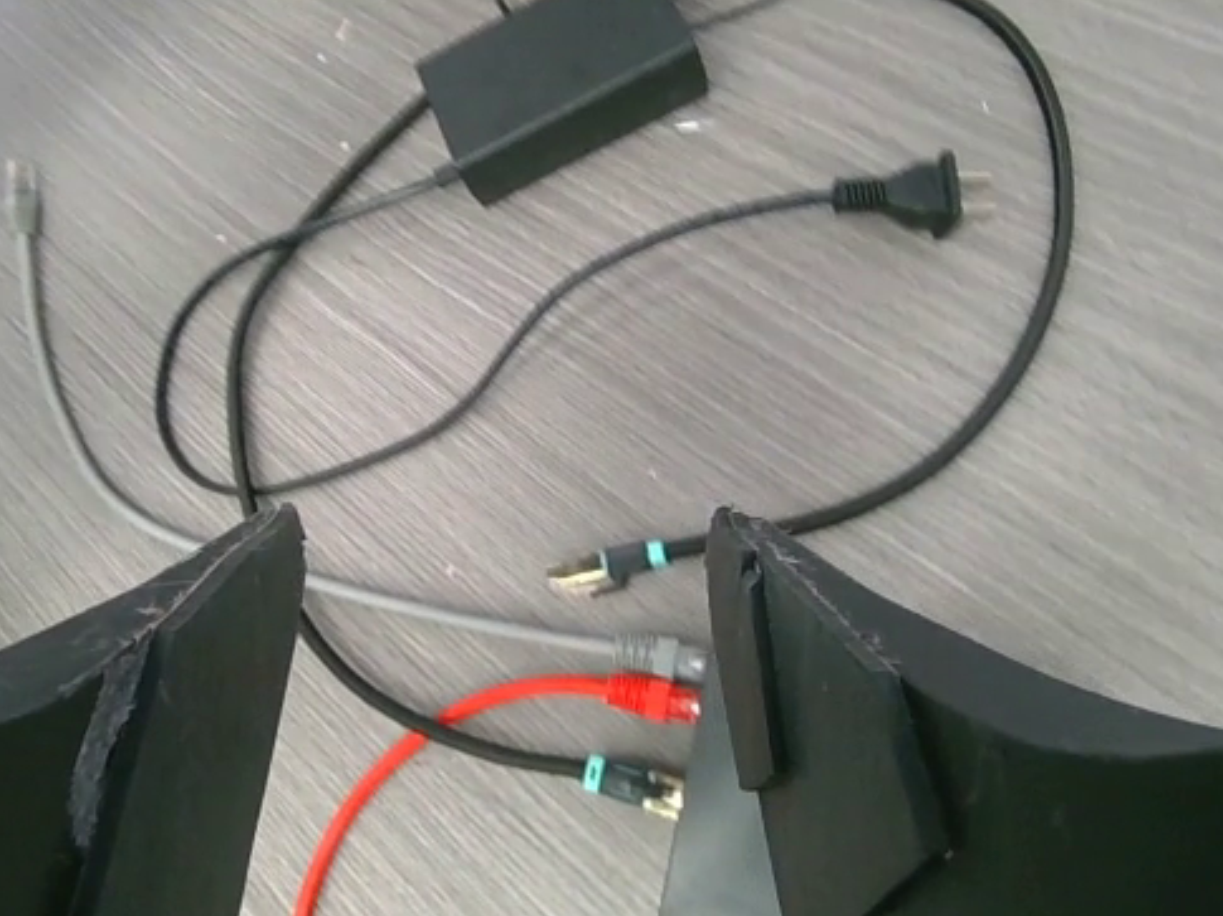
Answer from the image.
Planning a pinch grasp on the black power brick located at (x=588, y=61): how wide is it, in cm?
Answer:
6.3
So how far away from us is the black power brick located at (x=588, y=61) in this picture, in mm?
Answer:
381
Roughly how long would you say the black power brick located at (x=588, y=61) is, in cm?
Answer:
10.2
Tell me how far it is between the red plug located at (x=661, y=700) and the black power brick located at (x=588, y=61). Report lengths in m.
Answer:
0.238
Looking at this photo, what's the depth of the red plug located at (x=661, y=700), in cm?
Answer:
32.2
